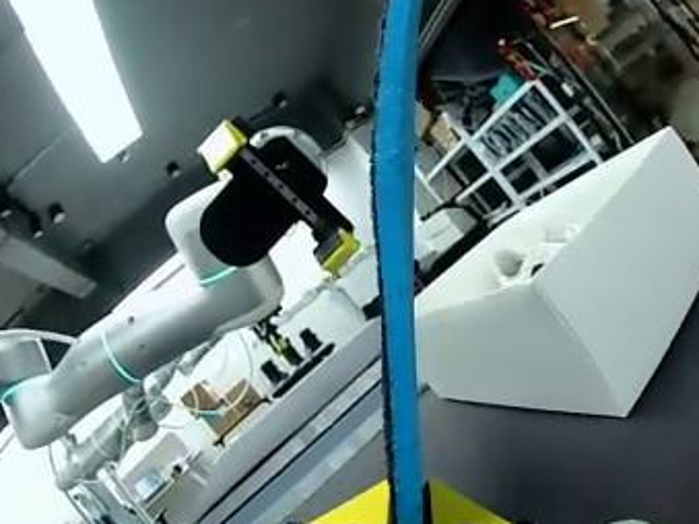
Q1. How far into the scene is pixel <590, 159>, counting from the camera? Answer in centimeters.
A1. 295.9 centimeters

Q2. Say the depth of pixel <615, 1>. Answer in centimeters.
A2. 376.9 centimeters

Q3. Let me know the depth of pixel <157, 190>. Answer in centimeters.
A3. 467.4 centimeters

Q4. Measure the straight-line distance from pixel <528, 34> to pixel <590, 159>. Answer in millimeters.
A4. 1111 millimeters

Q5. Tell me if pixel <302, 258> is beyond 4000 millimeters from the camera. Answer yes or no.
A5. yes

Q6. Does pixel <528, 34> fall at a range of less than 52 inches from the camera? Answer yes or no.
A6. no

